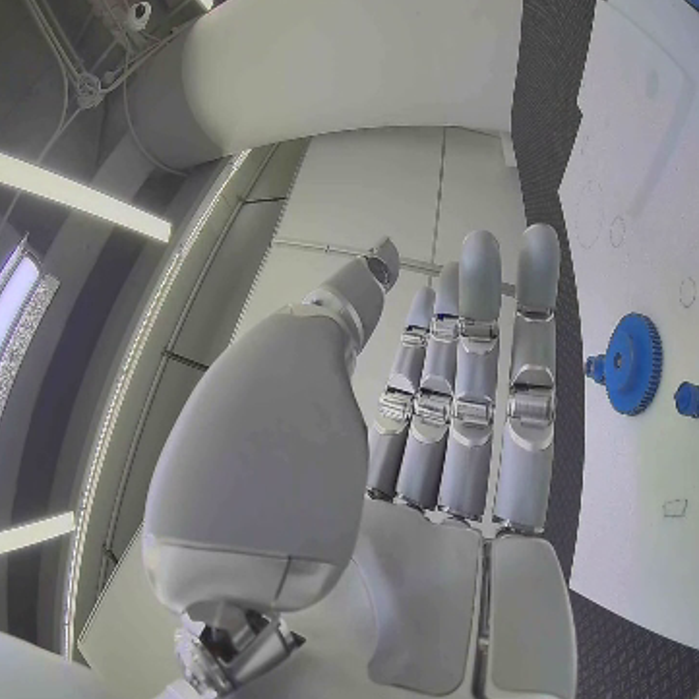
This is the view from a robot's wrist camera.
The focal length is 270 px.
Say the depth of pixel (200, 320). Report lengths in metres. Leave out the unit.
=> 1.593
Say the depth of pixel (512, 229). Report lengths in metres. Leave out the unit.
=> 1.056
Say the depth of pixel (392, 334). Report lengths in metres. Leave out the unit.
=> 1.025
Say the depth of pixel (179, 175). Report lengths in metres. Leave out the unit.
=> 1.480
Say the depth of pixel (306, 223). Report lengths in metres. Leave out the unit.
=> 1.380
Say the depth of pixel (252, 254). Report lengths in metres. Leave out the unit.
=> 1.606
